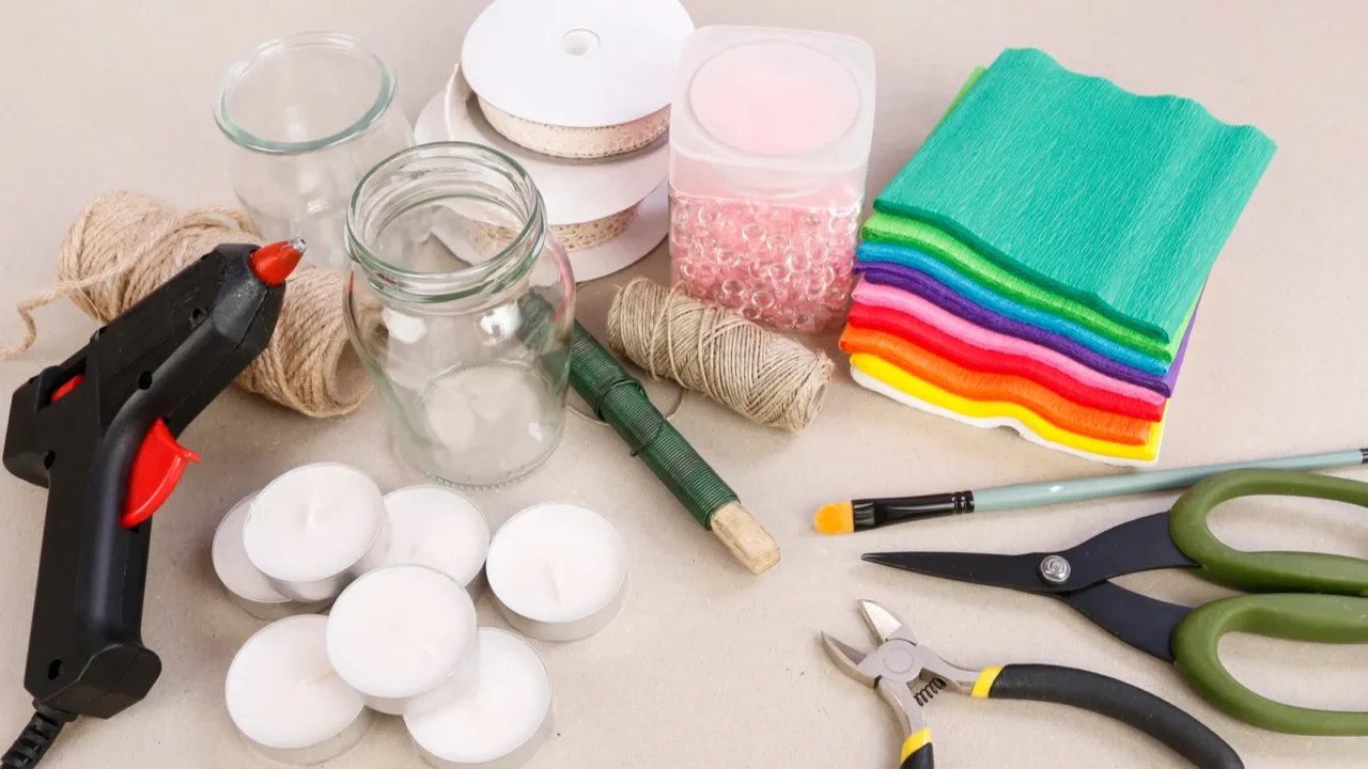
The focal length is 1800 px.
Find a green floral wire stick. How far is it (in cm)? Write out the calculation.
Position in the image: (667, 452)
Opposite edges: (571, 340), (767, 567)
Size in pixels = sqrt((767 - 571)**2 + (567 - 340)**2) = 300 px
Actual size ~ 8.2 cm
Depth = focal length * actual size / size in pixels = 1800 * 8.2 / 300 = 49.2 cm
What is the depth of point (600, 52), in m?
0.521
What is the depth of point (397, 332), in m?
0.483
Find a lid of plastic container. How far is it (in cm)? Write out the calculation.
Position in the image: (775, 100)
Opposite edges: (674, 95), (873, 105)
Size in pixels = sqrt((873 - 674)**2 + (105 - 95)**2) = 199 px
Actual size ~ 5.5 cm
Depth = focal length * actual size / size in pixels = 1800 * 5.5 / 199 = 49.7 cm
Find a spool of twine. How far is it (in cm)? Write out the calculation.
Position in the image: (719, 355)
Opposite edges: (610, 308), (821, 402)
Size in pixels = sqrt((821 - 610)**2 + (402 - 308)**2) = 231 px
Actual size ~ 6.4 cm
Depth = focal length * actual size / size in pixels = 1800 * 6.4 / 231 = 49.9 cm
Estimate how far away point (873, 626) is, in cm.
46.4
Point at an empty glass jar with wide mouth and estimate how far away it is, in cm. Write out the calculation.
Position in the image: (462, 310)
Opposite edges: (429, 145), (494, 485)
Size in pixels = sqrt((494 - 429)**2 + (485 - 145)**2) = 346 px
Actual size ~ 9.5 cm
Depth = focal length * actual size / size in pixels = 1800 * 9.5 / 346 = 49.4 cm
